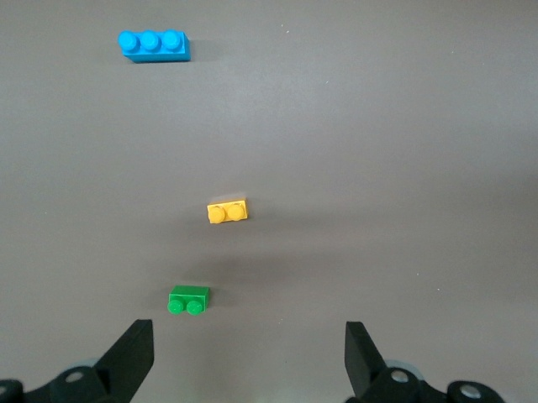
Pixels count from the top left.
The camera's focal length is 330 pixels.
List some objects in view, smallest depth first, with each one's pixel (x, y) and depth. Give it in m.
blue toy brick: [170, 45]; 0.479 m
yellow toy brick: [237, 210]; 0.529 m
green toy brick: [194, 300]; 0.560 m

